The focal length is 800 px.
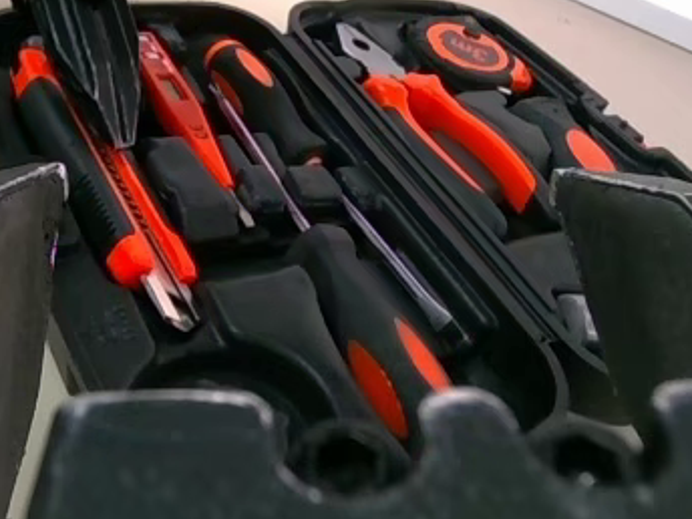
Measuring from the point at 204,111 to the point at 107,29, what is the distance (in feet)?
0.17

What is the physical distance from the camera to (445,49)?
39.1 cm

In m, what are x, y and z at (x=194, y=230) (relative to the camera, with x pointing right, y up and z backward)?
(-0.051, 0.010, -0.261)

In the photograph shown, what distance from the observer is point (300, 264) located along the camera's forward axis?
26.4 centimetres

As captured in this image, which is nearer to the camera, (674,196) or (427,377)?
(674,196)

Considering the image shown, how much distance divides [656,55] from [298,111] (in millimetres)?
341

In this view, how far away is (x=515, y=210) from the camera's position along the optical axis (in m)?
0.33

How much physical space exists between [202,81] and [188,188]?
8.2 cm

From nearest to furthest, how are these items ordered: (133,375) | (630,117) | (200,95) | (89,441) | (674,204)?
(89,441) → (674,204) → (133,375) → (200,95) → (630,117)

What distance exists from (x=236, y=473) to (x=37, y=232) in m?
0.05

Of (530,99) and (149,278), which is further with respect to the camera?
(530,99)

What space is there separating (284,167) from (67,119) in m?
0.08

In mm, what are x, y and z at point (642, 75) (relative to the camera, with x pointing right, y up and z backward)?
(192, 121, -528)

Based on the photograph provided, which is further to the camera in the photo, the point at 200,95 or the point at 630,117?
the point at 630,117

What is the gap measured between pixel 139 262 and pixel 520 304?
124 millimetres

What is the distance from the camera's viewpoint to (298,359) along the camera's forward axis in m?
0.23

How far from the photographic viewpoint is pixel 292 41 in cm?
35.3

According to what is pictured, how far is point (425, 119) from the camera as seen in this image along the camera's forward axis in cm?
34.5

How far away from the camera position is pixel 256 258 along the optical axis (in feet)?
0.90

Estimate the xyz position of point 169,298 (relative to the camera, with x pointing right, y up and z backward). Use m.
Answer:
(-0.052, -0.011, -0.235)

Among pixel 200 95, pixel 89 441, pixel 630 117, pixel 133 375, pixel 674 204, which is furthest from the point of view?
pixel 630 117

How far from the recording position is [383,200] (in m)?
0.29

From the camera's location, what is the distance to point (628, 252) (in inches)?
3.51
